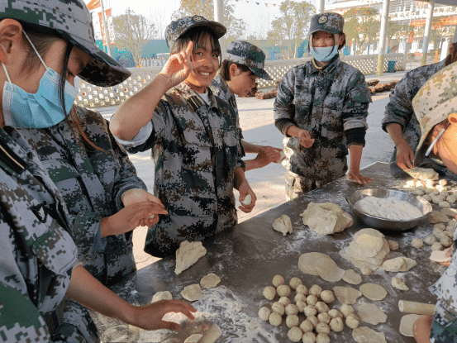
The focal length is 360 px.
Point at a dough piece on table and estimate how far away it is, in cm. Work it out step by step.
Location: (188, 255)
Edges: (174, 272), (200, 242)
Apparent size = √((200 - 174)² + (272 - 242)²) = 40 px
Actual size ≈ 11.8 cm
Depth = focal length × actual size / apparent size = 360 × 11.8 / 40 = 106.2 cm
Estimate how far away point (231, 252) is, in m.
1.15
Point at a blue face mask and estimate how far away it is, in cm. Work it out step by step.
Location: (323, 53)
Edges: (310, 54), (337, 52)
Apparent size = √((337 - 310)² + (54 - 52)²) = 27 px
Actual size ≈ 13.9 cm
Depth = focal length × actual size / apparent size = 360 × 13.9 / 27 = 185.3 cm
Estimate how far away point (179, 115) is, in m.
1.25
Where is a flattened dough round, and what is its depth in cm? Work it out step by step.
Location: (373, 291)
Edges: (360, 288), (387, 294)
Apparent size = √((387 - 360)² + (294 - 288)²) = 28 px
Actual size ≈ 7.4 cm
Depth = focal length × actual size / apparent size = 360 × 7.4 / 28 = 95.1 cm
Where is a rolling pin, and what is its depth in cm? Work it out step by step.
Location: (416, 307)
Edges: (398, 305), (434, 310)
Apparent size = √((434 - 398)² + (310 - 305)²) = 36 px
Actual size ≈ 9.0 cm
Depth = focal length × actual size / apparent size = 360 × 9.0 / 36 = 90.0 cm
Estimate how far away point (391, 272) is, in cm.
106.8
